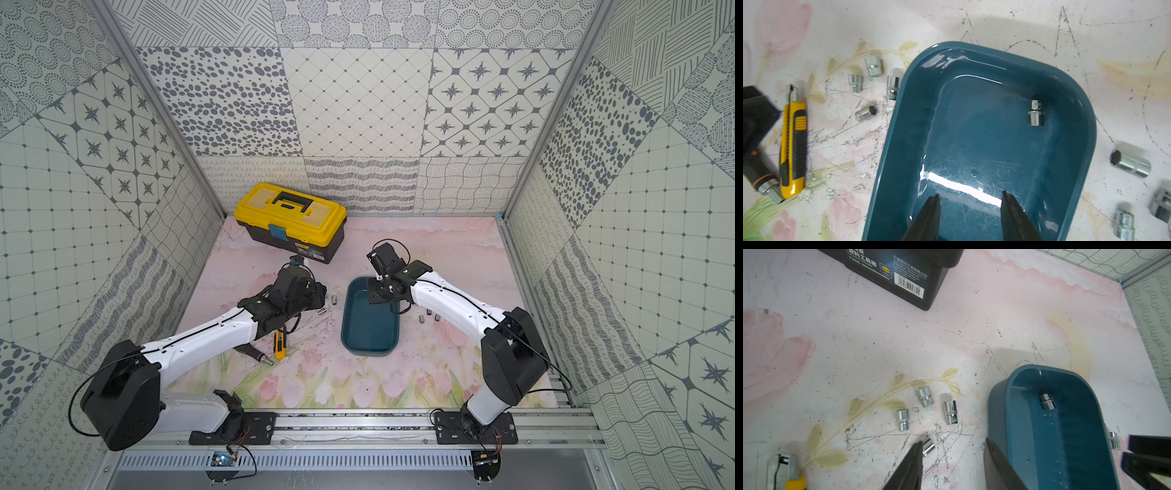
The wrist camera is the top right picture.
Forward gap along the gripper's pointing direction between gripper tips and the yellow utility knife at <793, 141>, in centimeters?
~14.5 cm
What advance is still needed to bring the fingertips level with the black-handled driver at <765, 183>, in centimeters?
~12.8 cm
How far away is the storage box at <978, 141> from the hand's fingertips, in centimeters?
~11.7 cm
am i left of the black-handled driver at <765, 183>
No
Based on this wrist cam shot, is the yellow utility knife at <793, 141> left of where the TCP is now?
Yes
